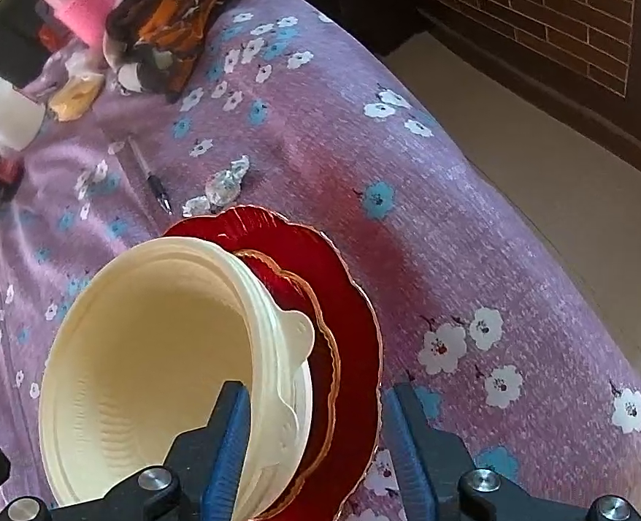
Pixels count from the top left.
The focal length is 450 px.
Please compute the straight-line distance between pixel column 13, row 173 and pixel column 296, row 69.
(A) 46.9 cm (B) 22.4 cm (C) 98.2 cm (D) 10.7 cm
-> (A)
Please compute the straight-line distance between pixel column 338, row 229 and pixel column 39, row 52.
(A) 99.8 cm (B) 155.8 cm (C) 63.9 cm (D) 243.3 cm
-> (B)
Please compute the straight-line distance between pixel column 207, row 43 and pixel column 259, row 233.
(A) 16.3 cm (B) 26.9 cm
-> (B)
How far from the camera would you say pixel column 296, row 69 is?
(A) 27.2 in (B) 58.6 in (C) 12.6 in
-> (C)
